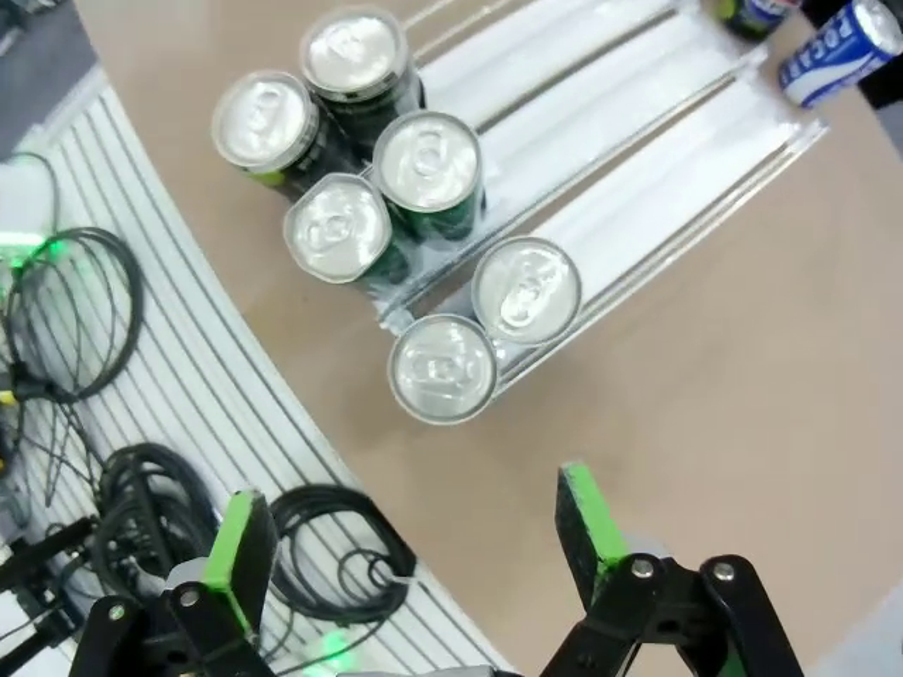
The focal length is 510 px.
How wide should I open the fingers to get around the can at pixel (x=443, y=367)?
About 0.050 m.
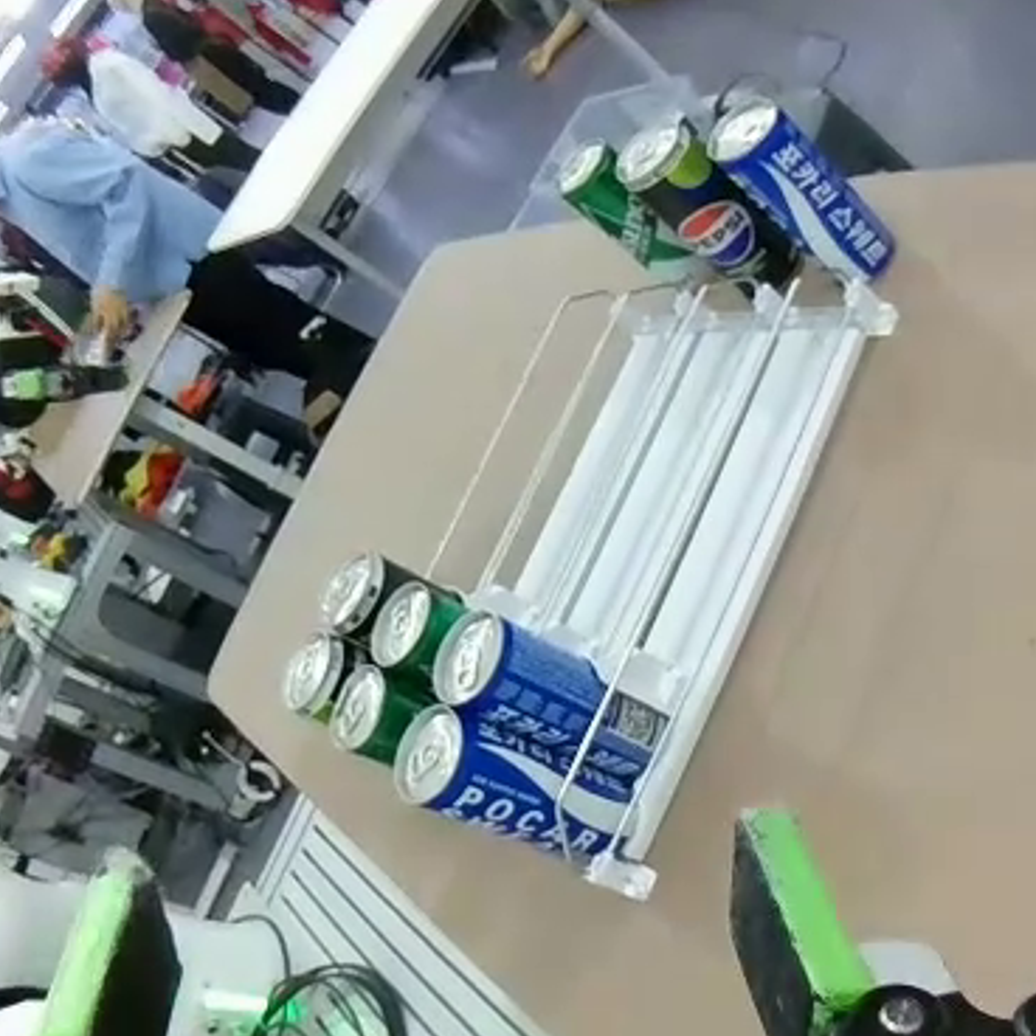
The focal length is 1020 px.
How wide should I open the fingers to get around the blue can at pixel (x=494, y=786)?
About 0.044 m.
